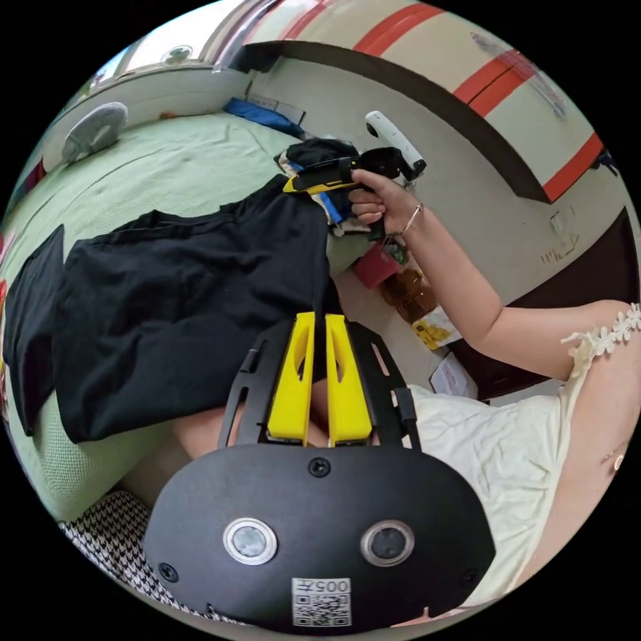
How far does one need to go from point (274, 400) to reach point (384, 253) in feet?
4.12

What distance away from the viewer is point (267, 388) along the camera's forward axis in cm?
7.4

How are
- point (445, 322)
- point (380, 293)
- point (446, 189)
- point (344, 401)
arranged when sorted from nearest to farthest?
point (344, 401)
point (446, 189)
point (445, 322)
point (380, 293)

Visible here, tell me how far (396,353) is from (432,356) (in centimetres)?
48.8

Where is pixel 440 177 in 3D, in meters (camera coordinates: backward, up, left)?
(-0.857, 0.962, -0.756)

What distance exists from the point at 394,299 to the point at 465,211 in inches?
34.13

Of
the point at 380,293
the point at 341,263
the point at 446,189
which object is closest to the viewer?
the point at 341,263

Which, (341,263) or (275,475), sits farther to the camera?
(341,263)

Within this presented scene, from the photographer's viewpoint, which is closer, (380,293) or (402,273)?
(402,273)

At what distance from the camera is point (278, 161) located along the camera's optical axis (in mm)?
575

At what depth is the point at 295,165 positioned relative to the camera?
49.7 centimetres

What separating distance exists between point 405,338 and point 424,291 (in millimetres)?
411

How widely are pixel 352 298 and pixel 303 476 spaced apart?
53.35 inches

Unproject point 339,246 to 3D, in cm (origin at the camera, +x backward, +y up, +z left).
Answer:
(-62.6, 27.5, -5.1)

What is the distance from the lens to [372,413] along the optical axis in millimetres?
69

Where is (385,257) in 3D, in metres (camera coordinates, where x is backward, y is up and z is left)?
(-1.162, 0.444, -0.402)

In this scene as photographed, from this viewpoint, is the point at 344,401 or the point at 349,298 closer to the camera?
the point at 344,401

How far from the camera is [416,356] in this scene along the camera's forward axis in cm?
143.4

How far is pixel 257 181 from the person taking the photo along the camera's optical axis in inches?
20.11

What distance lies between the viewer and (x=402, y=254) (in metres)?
1.22

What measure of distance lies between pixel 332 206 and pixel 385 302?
1142 mm

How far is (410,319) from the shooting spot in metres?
1.50

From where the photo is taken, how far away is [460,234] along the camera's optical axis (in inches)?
39.44
